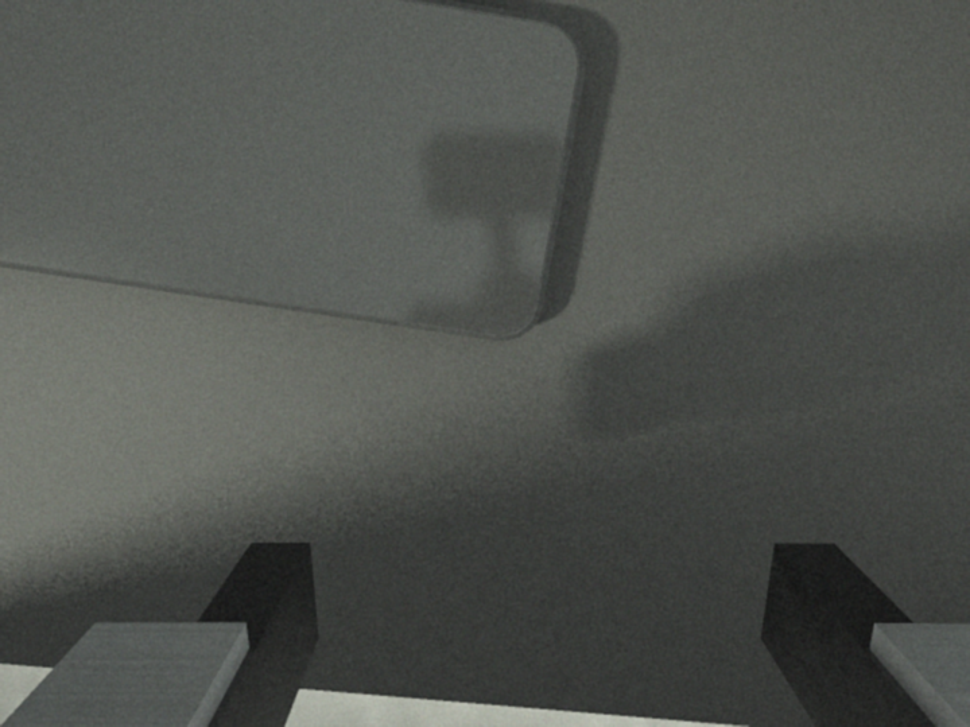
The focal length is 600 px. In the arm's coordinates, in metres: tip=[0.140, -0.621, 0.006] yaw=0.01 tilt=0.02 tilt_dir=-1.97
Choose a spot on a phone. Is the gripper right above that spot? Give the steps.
Phone: pixel (293, 152)
Spot straight below the gripper: (525, 464)
Offset right in the picture: about -0.054 m
Offset up in the picture: about 0.080 m
Picture right, in the arm's axes = (cos(yaw), sin(yaw)) = (cos(0.01), sin(0.01)) = (1.000, 0.010)
Picture up, in the arm's axes = (-sin(yaw), cos(yaw)) = (-0.010, 1.000)
Move = offset right * picture right + offset up * picture up = -0.054 * (1.000, 0.010) + 0.080 * (-0.010, 1.000) = (-0.055, 0.079) m
Target = tip + move = (0.140, -0.621) + (-0.055, 0.079) = (0.085, -0.542) m
Distance to move = sqrt((-0.055)^2 + 0.079^2) = 0.096 m
Lined up (within 0.02 m)? 0.096 >= 0.02, so no
